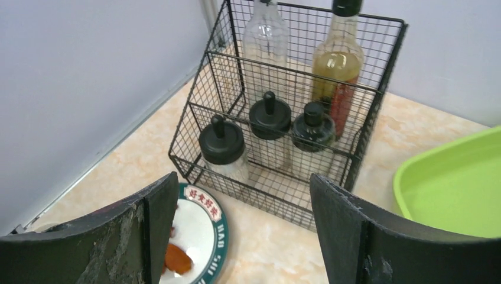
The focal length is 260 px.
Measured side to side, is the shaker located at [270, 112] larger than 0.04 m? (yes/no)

Yes

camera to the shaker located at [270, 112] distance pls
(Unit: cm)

~35.7 cm

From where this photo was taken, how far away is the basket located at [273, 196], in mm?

~363 mm

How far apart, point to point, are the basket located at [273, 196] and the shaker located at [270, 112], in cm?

~11.9 cm

